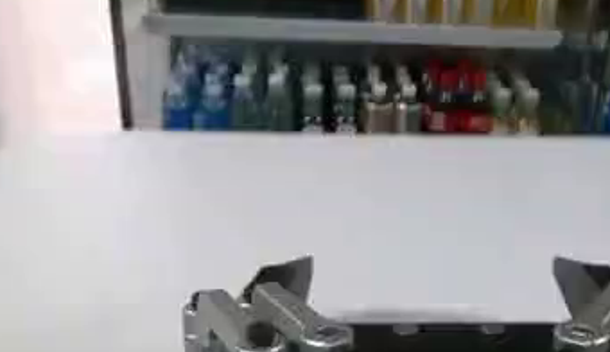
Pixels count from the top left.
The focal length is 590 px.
[request] Which has the larger depth value, the spot at pixel (478, 108) or the spot at pixel (97, 108)?
[reply] the spot at pixel (97, 108)
[request] The spot at pixel (88, 106) or the spot at pixel (8, 205), farther from camera?
[reply] the spot at pixel (88, 106)
[request] How much extra distance from the camera does the spot at pixel (291, 0) have compared with the spot at pixel (185, 137)?
[reply] 0.70 metres
[request] The spot at pixel (485, 178): less than 0.28 metres from camera?
[reply] nope
